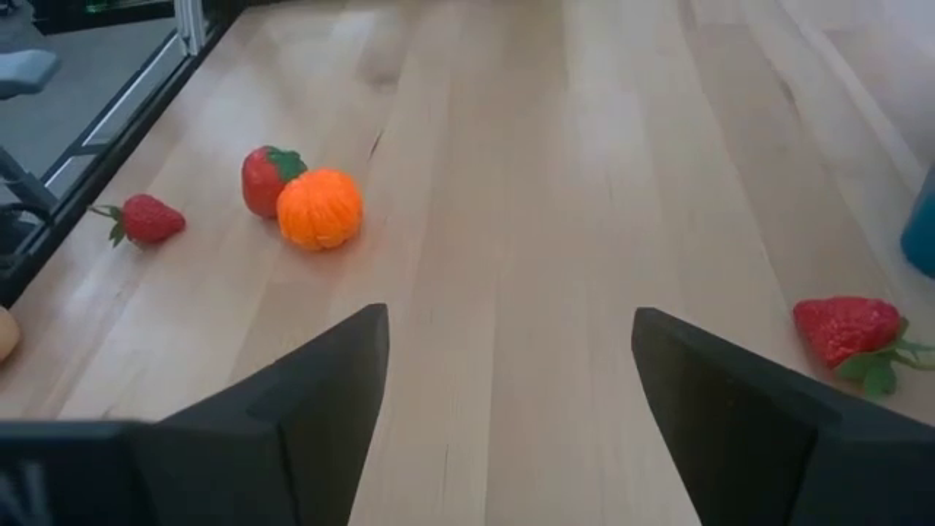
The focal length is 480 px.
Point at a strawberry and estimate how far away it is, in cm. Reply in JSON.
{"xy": [148, 219], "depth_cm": 32.1}
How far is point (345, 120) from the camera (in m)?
0.395
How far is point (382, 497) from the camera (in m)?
0.205
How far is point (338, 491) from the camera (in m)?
0.076
